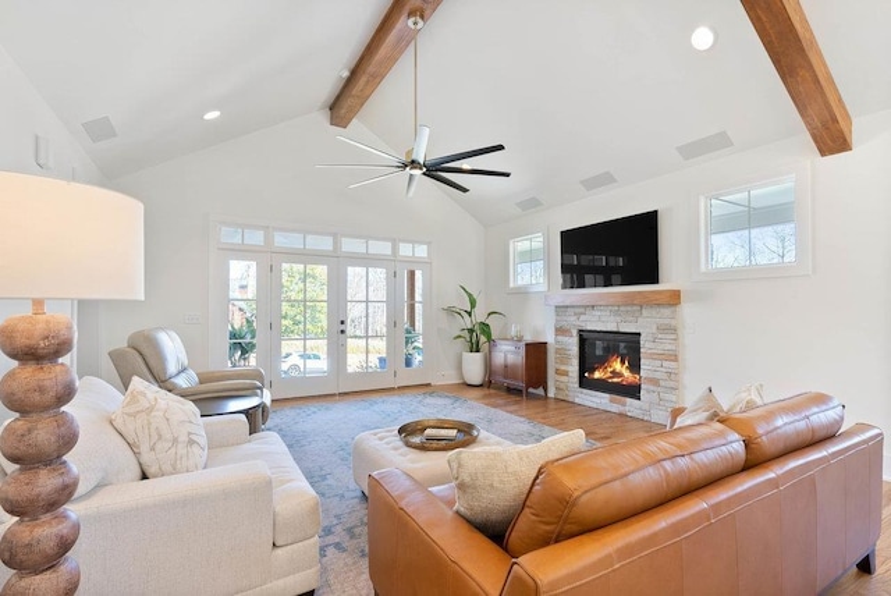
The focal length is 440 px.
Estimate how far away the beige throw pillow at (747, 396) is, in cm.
199.2
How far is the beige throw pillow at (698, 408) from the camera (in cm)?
205.5
